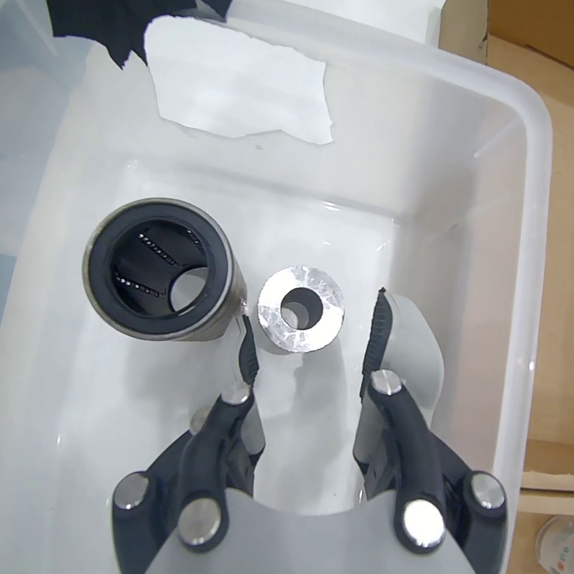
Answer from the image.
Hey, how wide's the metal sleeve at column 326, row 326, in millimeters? 38 mm
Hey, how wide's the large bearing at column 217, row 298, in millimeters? 53 mm
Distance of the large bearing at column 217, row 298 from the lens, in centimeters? 10.6 cm
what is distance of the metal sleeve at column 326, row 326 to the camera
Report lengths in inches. 5.2 in
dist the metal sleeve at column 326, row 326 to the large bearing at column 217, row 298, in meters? 0.048 m
